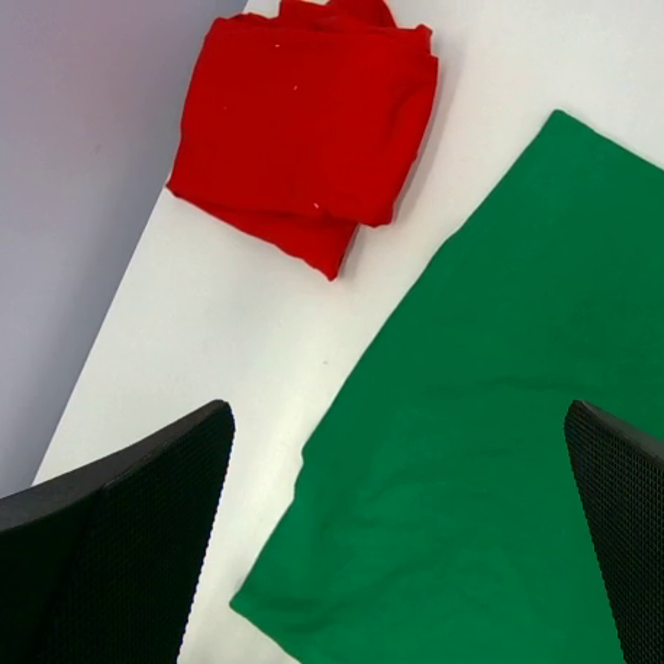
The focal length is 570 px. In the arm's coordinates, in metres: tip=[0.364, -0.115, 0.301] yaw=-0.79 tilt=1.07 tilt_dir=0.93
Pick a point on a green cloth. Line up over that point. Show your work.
Green cloth: at (426, 566)
Spot straight below the gripper: (505, 438)
Error right in the picture ≈ -0.061 m
Error up in the picture ≈ -0.094 m
Picture right, in the arm's axes = (cos(yaw), sin(yaw)) = (cos(-0.79), sin(-0.79)) = (0.704, -0.710)
Picture up, in the arm's axes = (-sin(yaw), cos(yaw)) = (0.710, 0.704)
Move = error right * picture right + error up * picture up = -0.061 * (0.704, -0.710) + (-0.094) * (0.710, 0.704) = (-0.110, -0.023) m
Target = tip + move = (0.364, -0.115) + (-0.110, -0.023) = (0.254, -0.138) m
Length of the move = sqrt((-0.110)^2 + (-0.023)^2) = 0.112 m
Already lined up (within 0.02 m)? 0.112 >= 0.02, so no
